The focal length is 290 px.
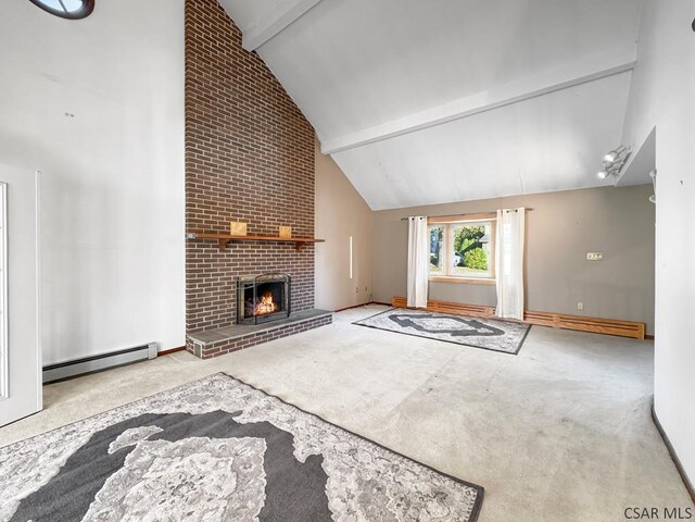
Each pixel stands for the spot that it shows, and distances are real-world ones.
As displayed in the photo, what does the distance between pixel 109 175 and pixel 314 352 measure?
2930mm

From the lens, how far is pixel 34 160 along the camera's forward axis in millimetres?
2633

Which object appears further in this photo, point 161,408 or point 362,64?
point 362,64

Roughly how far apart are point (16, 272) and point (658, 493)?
13.7 ft

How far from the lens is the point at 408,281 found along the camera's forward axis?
6.45 metres

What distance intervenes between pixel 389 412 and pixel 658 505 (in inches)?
58.0

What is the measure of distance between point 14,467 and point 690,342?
378 cm

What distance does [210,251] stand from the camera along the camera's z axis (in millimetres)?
3848

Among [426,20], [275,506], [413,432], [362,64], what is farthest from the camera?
[362,64]

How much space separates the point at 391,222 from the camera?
22.6 feet

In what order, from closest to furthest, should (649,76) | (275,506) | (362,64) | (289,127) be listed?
(275,506), (649,76), (362,64), (289,127)

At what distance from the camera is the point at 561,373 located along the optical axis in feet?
10.1

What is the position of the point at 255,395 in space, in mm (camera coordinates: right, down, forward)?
(-784, 1146, 2520)

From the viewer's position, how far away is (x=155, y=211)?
3.39 metres

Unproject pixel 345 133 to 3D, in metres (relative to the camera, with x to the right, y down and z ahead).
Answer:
(-0.03, -2.27, 5.25)

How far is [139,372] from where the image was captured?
299 centimetres

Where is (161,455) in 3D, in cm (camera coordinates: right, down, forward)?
(-111, 116, 176)

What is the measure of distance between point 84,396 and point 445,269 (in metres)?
5.88

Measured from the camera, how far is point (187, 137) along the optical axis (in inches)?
142

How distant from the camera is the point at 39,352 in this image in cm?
223

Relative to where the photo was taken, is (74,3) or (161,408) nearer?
(161,408)

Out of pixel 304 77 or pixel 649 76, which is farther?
pixel 304 77

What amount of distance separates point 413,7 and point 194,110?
2825mm
